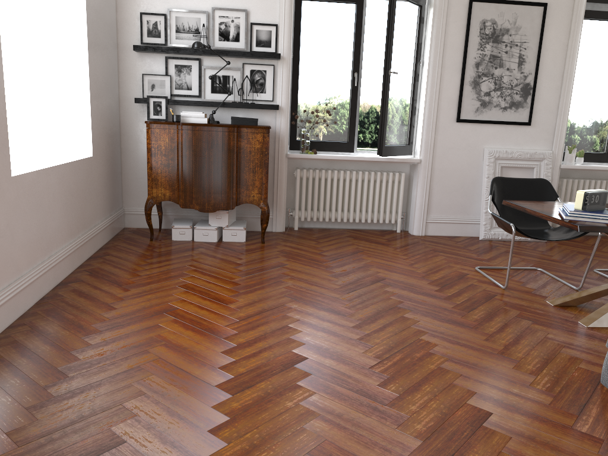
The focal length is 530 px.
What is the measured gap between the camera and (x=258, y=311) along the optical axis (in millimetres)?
3611

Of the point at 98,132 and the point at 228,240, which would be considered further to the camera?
the point at 228,240

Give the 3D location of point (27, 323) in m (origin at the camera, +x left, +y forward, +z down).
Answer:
(1.70, 3.23, 0.52)

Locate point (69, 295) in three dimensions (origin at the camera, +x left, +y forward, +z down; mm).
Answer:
(1673, 3750, 398)

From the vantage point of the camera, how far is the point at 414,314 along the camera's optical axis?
3684 mm

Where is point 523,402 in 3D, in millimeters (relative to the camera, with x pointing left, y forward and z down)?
(-1076, 2574, 799)

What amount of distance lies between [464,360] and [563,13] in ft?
15.5

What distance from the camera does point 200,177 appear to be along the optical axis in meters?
5.24

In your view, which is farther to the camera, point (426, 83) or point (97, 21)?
point (426, 83)

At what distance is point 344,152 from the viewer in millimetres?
6256

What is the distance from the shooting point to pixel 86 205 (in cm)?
465

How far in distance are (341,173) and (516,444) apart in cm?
429

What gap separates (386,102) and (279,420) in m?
4.11

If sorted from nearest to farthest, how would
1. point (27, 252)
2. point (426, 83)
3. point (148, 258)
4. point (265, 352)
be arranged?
1. point (265, 352)
2. point (27, 252)
3. point (148, 258)
4. point (426, 83)

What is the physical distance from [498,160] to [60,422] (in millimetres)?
5386

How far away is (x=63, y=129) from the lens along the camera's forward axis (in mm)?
4718

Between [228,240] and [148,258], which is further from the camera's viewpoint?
[228,240]

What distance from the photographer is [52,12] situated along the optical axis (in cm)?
449

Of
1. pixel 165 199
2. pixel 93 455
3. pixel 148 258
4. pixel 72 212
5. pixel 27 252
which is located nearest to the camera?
pixel 93 455

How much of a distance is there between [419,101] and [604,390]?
4226 millimetres

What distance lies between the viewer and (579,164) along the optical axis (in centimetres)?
636

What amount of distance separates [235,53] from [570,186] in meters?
4.30

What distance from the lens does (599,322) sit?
3626mm
